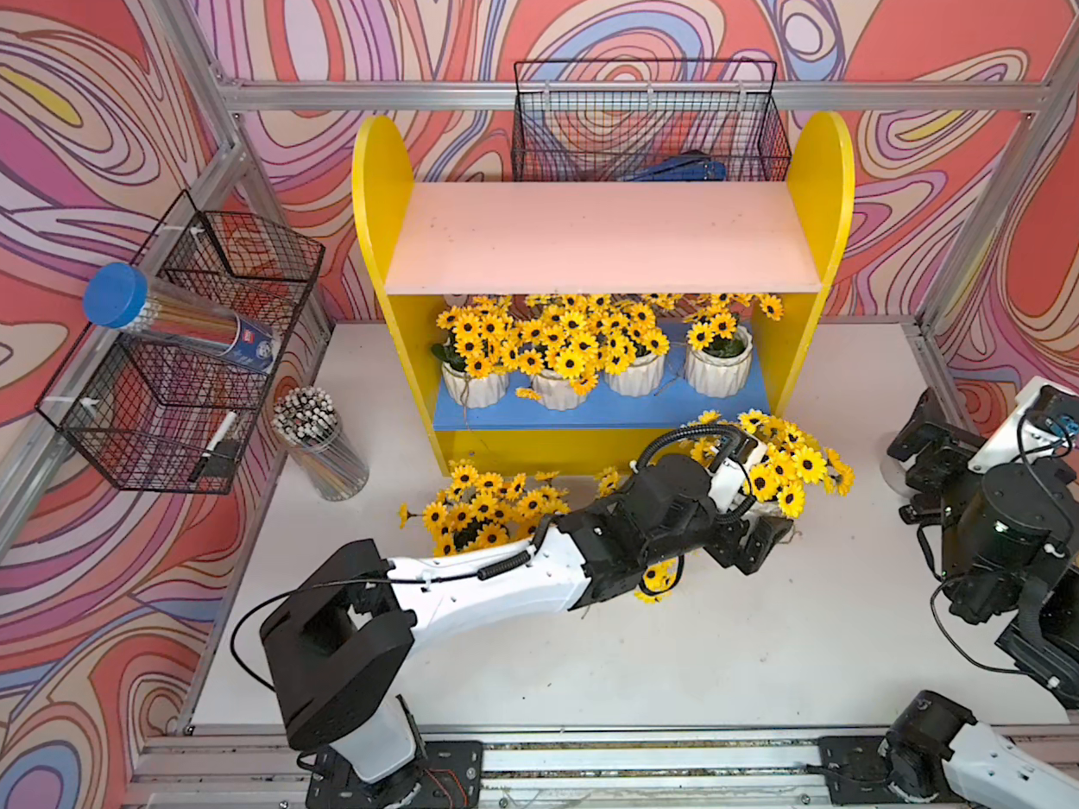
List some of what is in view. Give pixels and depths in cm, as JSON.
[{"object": "blue capped pencil tube", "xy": [119, 295], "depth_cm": 63.4}, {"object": "blue object in rear basket", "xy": [693, 167], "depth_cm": 90.4}]
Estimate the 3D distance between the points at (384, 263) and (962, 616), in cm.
66.8
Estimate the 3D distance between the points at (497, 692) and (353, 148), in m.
0.68
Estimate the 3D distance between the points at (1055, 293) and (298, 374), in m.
1.25
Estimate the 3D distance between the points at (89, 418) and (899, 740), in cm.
90.7
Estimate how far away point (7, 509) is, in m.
0.56
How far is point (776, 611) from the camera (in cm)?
87.5
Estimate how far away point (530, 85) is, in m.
0.91
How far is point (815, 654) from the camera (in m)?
0.84
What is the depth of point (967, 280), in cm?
115.4
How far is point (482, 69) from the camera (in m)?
0.91
